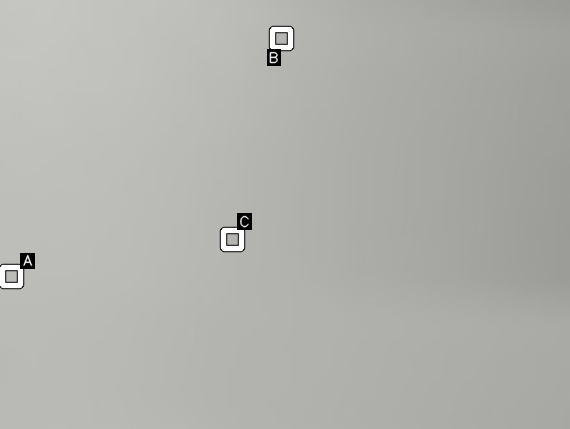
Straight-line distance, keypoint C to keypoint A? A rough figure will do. 105 mm
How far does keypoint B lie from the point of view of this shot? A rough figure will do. 395 mm
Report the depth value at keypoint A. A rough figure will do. 437 mm
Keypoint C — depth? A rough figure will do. 423 mm
